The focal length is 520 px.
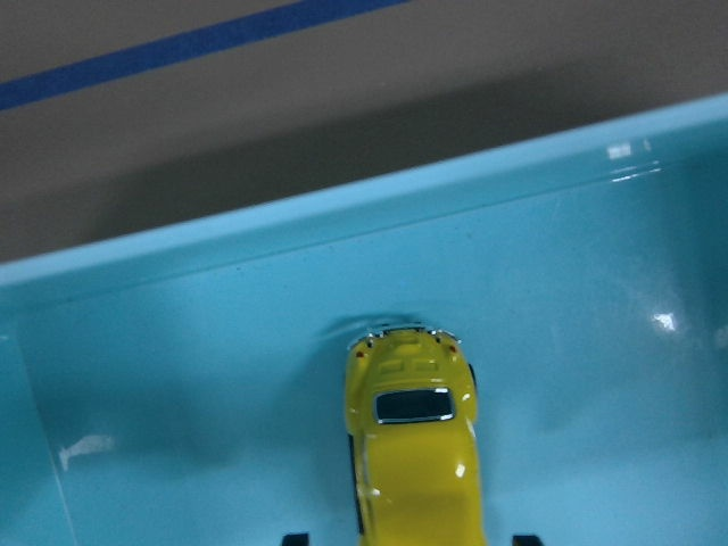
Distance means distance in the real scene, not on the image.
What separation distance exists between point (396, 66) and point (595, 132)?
0.113 meters

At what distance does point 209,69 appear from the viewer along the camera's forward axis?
7.84 inches

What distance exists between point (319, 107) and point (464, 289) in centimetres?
8.8

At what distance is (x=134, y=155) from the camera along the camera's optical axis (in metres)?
0.204

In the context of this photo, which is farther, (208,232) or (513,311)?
(513,311)

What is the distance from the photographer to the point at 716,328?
0.641 feet

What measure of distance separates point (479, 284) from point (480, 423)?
0.054 m

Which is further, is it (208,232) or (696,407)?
(696,407)

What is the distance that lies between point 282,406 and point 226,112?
0.116 m

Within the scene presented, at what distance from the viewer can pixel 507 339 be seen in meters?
0.200

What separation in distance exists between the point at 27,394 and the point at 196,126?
12.7 centimetres

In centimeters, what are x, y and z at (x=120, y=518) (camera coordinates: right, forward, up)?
(-10.0, 21.5, -10.1)

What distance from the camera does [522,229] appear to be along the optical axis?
0.643ft

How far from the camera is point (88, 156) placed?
8.06 inches

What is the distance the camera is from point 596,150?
0.345 feet

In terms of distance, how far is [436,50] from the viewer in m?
0.194

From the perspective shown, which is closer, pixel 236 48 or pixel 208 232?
pixel 208 232

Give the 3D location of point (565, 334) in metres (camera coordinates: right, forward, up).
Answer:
(0.076, 0.199, -0.024)

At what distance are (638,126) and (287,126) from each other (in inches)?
5.20

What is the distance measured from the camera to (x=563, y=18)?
0.625ft

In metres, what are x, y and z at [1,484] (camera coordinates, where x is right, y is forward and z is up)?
(-0.135, 0.194, -0.079)
